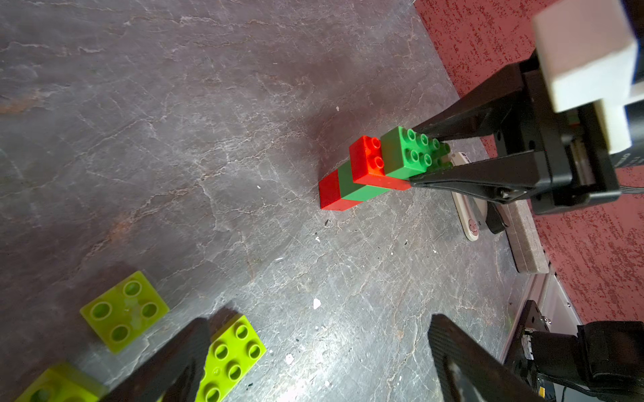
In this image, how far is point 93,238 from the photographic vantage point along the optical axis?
152 millimetres

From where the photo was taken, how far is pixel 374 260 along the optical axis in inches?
10.90

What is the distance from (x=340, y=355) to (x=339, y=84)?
32.9 centimetres

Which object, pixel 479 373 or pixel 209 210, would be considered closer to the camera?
pixel 479 373

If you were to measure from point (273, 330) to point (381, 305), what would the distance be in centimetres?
13.0

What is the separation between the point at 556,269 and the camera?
0.584 m

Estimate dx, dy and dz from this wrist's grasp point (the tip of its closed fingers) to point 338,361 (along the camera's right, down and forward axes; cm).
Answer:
(1.8, 9.5, 12.1)

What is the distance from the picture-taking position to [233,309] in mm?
183

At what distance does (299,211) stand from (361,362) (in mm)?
156

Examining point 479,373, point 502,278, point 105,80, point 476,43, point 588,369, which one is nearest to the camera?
point 479,373

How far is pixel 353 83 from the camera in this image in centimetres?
36.2

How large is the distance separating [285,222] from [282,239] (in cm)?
1.7

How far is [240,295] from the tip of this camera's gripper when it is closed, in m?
0.117

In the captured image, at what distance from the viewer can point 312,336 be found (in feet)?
0.690

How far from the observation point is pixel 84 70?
0.178 metres

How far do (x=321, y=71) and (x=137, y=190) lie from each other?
0.886 feet

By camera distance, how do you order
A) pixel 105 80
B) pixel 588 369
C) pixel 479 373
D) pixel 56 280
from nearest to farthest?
pixel 479 373 < pixel 56 280 < pixel 105 80 < pixel 588 369

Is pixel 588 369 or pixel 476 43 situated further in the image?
pixel 476 43

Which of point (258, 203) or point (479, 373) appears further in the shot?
point (258, 203)

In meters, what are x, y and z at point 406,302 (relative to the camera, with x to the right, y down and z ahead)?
(0.109, 0.121, 0.284)

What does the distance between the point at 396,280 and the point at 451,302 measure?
0.382 feet

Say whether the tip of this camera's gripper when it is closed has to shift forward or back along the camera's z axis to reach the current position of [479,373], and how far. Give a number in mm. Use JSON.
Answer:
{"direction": "back", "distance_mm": 28}

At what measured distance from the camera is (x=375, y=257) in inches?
10.99

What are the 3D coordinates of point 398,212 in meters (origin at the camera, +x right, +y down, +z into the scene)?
(0.115, 0.019, 0.328)

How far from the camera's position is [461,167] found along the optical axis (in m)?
0.165

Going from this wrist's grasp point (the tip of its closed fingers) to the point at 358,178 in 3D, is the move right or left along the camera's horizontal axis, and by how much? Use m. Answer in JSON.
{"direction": "right", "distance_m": 0.032}

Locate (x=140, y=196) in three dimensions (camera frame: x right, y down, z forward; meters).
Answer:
(-0.137, -0.002, 0.173)
